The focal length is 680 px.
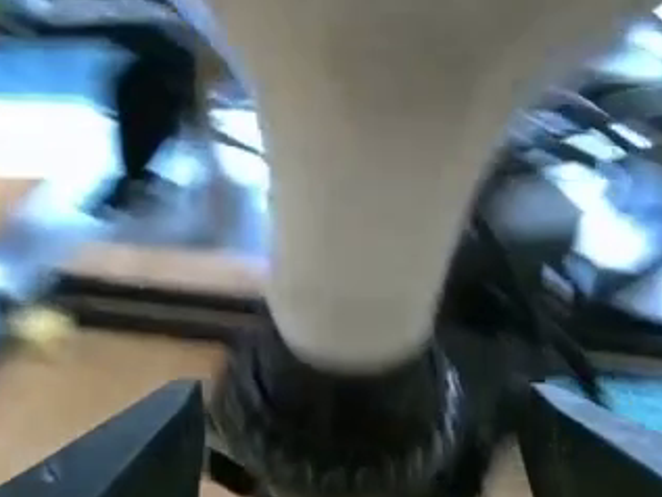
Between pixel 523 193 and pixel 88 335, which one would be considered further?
pixel 88 335

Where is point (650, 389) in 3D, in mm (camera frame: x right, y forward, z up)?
(279, 604, -124)

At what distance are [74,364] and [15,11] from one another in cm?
150.6

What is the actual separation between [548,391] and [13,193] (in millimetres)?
904

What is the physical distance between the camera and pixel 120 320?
2.391 feet

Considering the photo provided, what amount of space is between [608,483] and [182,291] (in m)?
0.713

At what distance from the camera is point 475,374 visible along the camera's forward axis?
0.295 m

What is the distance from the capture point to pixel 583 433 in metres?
0.085

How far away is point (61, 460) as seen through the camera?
0.073 meters

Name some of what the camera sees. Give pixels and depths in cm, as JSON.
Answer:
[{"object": "black socket", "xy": [331, 437], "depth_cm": 15.3}]

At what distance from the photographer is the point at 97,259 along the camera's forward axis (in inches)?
32.48

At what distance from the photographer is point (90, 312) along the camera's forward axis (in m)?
0.733

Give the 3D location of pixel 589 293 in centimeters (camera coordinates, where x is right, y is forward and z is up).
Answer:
(25.3, 68.2, -4.5)

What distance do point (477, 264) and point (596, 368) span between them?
41.8cm

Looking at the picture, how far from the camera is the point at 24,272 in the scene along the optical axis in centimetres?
78.2

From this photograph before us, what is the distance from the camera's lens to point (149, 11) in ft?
5.877
